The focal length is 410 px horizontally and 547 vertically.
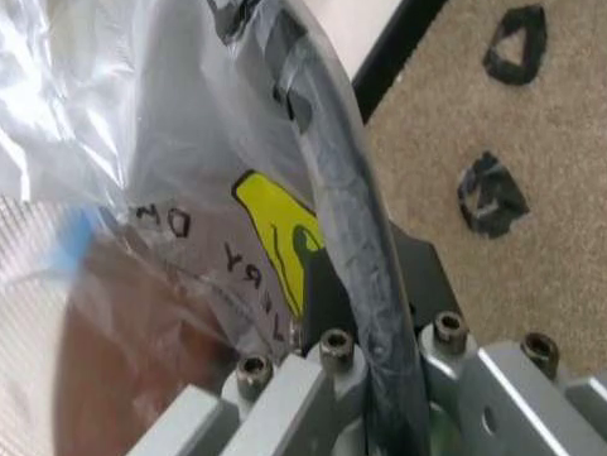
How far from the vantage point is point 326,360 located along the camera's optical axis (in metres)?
0.089

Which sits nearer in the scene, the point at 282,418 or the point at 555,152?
the point at 282,418

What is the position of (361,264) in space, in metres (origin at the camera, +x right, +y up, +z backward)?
(0.013, -0.006, -0.089)

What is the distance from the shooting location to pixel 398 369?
87 millimetres

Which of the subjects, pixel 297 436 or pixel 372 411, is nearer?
pixel 297 436

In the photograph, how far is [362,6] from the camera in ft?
1.485

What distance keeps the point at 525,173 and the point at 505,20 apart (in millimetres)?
130

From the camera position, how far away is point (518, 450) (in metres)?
0.069

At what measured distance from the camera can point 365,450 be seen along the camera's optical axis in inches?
3.64

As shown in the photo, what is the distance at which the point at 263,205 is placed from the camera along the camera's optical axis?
0.152 m

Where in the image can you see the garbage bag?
(105, 115)

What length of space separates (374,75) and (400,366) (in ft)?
1.466

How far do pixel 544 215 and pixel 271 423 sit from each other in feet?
1.204

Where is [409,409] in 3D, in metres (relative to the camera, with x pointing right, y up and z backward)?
(0.023, -0.029, -0.087)

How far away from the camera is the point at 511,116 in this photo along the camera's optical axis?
0.398 m

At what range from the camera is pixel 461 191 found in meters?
0.422

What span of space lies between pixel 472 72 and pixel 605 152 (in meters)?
0.147

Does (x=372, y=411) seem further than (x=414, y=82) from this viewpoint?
No
